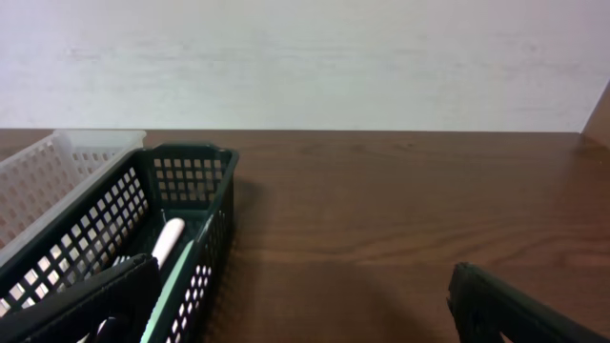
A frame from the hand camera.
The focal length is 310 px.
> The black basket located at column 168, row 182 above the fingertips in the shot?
Yes.
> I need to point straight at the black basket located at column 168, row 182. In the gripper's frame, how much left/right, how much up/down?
16.4 centimeters to the left and 9.8 centimeters down.
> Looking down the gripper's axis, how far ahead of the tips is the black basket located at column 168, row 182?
About 26.2 centimeters.
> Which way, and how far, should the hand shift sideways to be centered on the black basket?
16.4 centimeters to the left.
